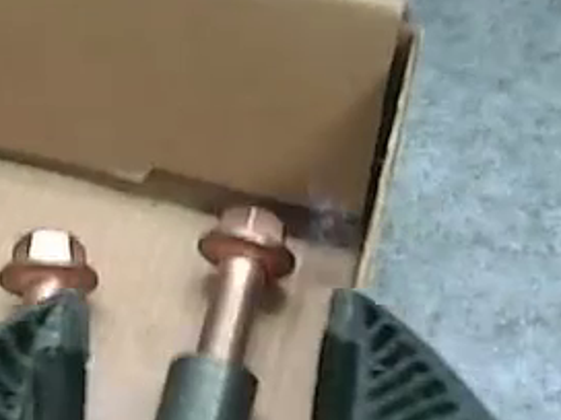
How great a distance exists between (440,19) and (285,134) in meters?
0.071

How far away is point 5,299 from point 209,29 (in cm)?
7.4

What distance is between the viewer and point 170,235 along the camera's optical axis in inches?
8.19

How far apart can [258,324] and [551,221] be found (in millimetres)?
69

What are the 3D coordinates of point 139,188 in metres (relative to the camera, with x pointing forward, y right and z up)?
(0.214, -0.033, 0.005)

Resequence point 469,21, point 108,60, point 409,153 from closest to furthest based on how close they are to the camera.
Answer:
1. point 108,60
2. point 409,153
3. point 469,21

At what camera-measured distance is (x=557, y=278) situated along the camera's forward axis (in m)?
0.206

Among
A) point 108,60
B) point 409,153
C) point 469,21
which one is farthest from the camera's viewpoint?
point 469,21

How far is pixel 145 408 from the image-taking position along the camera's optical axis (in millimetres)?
189

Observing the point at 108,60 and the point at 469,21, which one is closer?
the point at 108,60

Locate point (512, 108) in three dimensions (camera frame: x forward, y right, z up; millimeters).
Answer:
(228, 55, 24)

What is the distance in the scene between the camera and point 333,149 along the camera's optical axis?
0.637 ft

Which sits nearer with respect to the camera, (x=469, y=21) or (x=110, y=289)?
(x=110, y=289)

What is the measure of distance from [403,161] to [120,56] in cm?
7.2

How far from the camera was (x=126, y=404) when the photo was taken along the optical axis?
0.620 ft

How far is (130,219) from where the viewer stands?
0.210 meters

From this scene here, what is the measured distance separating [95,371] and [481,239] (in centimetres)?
8.8

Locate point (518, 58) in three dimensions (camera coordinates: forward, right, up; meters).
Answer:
(0.236, 0.058, 0.038)

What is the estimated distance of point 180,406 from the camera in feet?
0.563

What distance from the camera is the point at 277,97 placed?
0.188 m

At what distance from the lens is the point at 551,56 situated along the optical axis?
236 millimetres

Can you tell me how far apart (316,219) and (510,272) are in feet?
0.138

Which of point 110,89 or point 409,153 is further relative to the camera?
point 409,153
